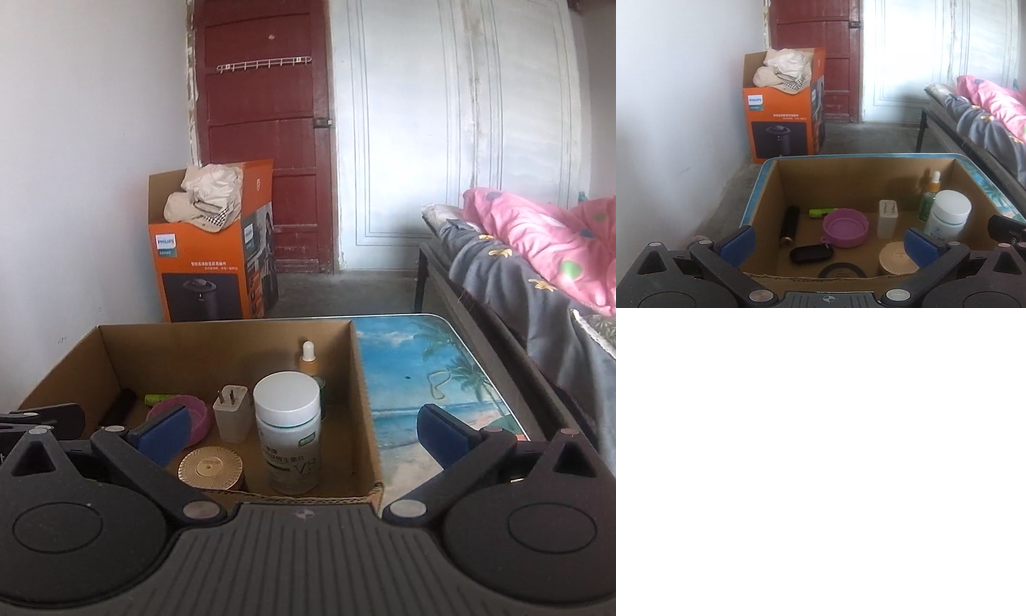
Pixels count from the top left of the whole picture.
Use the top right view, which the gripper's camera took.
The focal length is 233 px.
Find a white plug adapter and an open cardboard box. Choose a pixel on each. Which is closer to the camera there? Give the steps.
White plug adapter: pixel (887, 218), depth ≈ 33.5 cm
Open cardboard box: pixel (854, 172), depth ≈ 37.0 cm
Depths: 33.5 < 37.0
Closer: white plug adapter
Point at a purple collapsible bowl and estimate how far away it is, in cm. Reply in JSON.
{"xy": [845, 227], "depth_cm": 36.9}
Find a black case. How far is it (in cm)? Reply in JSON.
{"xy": [811, 253], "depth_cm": 32.4}
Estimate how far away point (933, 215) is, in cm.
26.4
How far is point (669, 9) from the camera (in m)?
0.565
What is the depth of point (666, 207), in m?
0.742
